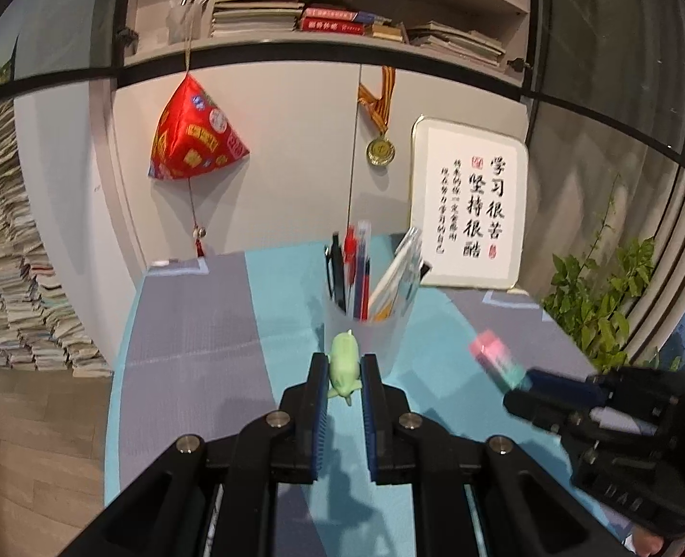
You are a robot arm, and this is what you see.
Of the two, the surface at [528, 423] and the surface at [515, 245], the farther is the surface at [515, 245].
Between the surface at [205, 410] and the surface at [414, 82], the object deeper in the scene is the surface at [414, 82].
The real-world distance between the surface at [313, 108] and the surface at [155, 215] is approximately 413 millimeters.
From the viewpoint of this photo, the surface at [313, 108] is 530 millimeters away.
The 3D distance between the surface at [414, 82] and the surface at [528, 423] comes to 666 millimeters.
